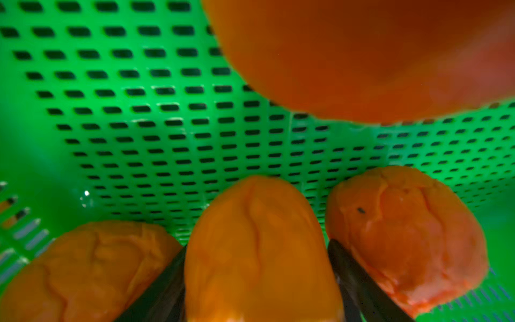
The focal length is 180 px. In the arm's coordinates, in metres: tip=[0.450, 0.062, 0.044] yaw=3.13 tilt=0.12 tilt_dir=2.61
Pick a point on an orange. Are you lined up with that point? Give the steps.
Orange: pixel (258, 272)
Where the gripper would land: (254, 212)
Error right in the image ~ -0.003 m
Error up in the image ~ 0.027 m, ignoring height (the point only appears below the landing spot because of the viewpoint)
Image right, in the arm's axes = (cos(yaw), sin(yaw)) = (cos(3.13), sin(3.13)) = (-1.000, 0.012)
Image up, in the arm's axes = (-sin(yaw), cos(yaw)) = (-0.012, -1.000)
Move = error right * image right + error up * image up = -0.003 * (-1.000, 0.012) + 0.027 * (-0.012, -1.000) = (0.003, -0.027) m
Target = tip + move = (0.450, 0.062) + (0.003, -0.027) = (0.453, 0.035) m
Distance to move = sqrt(0.003**2 + (-0.027)**2) = 0.027 m
Lined up (within 0.02 m)? 0.027 >= 0.02, so no
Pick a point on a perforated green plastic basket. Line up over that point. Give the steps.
Perforated green plastic basket: pixel (135, 125)
Where the gripper would land: (254, 212)
Error right in the image ~ -0.056 m
Error up in the image ~ 0.059 m
Image right, in the arm's axes = (cos(yaw), sin(yaw)) = (cos(3.13), sin(3.13)) = (-1.000, 0.012)
Image up, in the arm's axes = (-sin(yaw), cos(yaw)) = (-0.012, -1.000)
Move = error right * image right + error up * image up = -0.056 * (-1.000, 0.012) + 0.059 * (-0.012, -1.000) = (0.055, -0.060) m
Target = tip + move = (0.450, 0.062) + (0.055, -0.060) = (0.505, 0.002) m
Distance to move = sqrt(0.055**2 + (-0.060)**2) = 0.081 m
Lined up before moving (within 0.02 m)? 0.081 >= 0.02, so no
